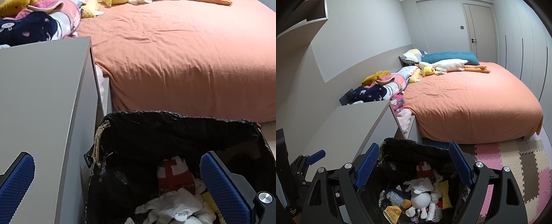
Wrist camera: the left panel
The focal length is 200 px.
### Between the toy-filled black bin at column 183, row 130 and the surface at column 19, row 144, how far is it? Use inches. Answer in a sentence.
From the surface at column 19, row 144 to the toy-filled black bin at column 183, row 130 it is 11.0 inches.

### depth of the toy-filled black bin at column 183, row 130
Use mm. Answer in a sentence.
The estimated depth of the toy-filled black bin at column 183, row 130 from the camera is 376 millimeters.

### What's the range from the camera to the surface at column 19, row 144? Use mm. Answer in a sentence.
The camera sees the surface at column 19, row 144 at a depth of 242 millimeters.

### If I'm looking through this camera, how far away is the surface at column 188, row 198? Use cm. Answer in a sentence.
In this image, the depth of the surface at column 188, row 198 is roughly 42.3 centimeters.

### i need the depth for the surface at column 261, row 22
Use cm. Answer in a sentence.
In camera coordinates, the surface at column 261, row 22 has a depth of 118.6 centimeters.

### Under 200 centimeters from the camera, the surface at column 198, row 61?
yes

